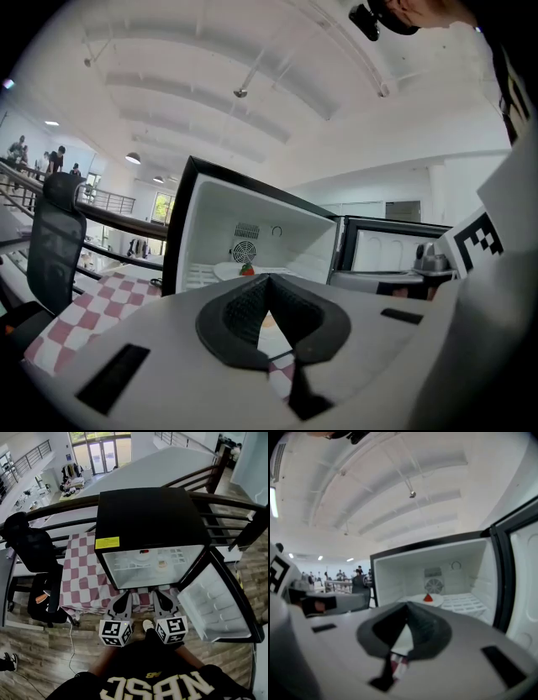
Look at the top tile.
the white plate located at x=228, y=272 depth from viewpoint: 32.0 centimetres
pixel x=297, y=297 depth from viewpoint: 7.2 centimetres
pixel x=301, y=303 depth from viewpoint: 6.8 centimetres
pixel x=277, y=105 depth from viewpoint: 227.9 centimetres
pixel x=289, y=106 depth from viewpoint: 224.5 centimetres
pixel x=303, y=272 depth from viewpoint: 40.3 centimetres
